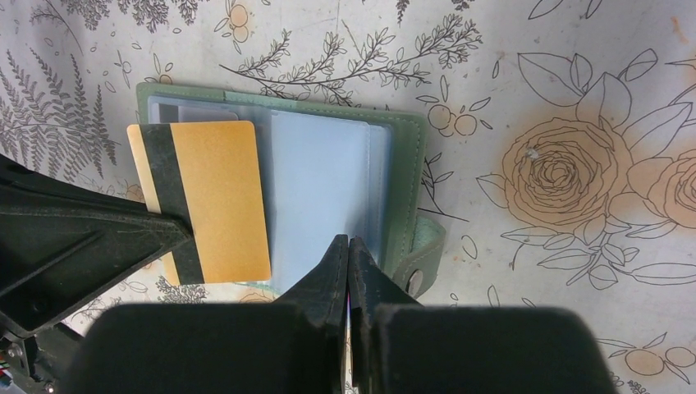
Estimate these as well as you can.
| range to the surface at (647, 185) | 11.7 cm. |
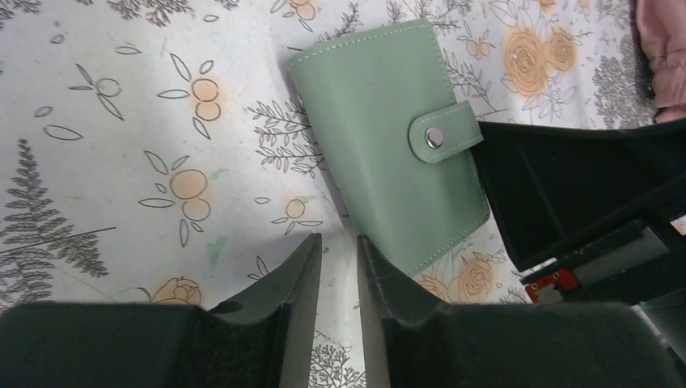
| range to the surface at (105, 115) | 11.8 cm. |
